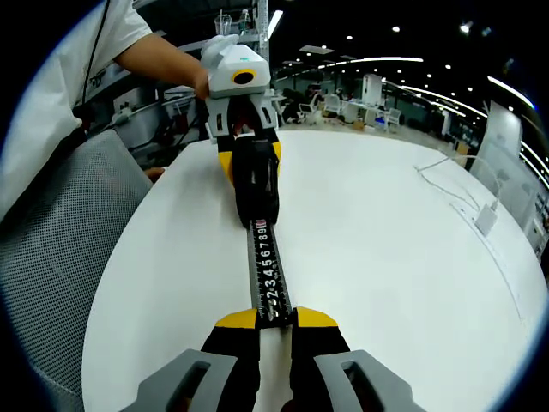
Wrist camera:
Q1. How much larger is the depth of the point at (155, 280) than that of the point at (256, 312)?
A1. ~4.2 centimetres

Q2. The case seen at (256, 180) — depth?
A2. ~16.4 centimetres

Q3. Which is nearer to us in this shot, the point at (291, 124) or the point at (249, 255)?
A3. The point at (249, 255)

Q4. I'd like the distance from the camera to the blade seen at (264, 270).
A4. ~13.9 centimetres

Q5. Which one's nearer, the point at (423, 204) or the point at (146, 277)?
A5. The point at (146, 277)

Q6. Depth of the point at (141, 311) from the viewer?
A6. ~10.9 centimetres

